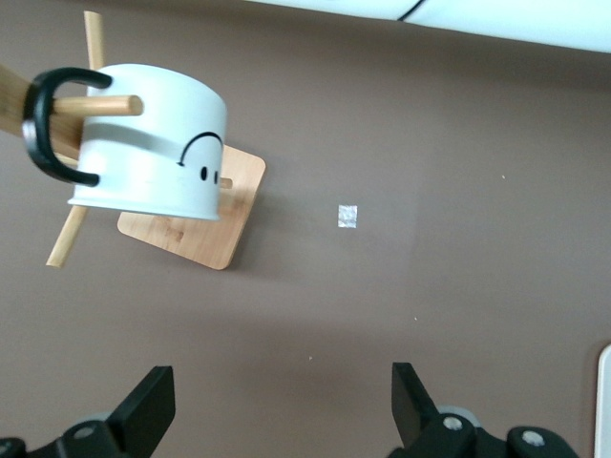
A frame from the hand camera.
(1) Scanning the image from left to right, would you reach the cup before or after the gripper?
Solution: before
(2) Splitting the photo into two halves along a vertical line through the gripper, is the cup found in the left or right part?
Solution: left
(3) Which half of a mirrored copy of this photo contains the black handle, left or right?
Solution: right
